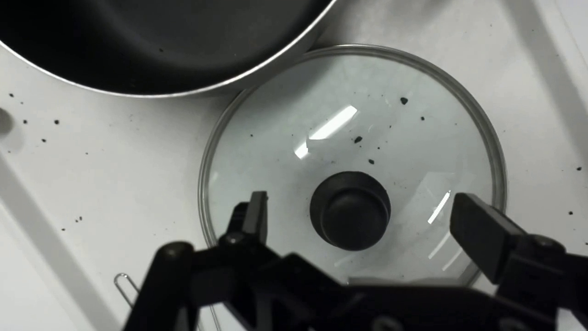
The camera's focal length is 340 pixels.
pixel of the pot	(183,42)
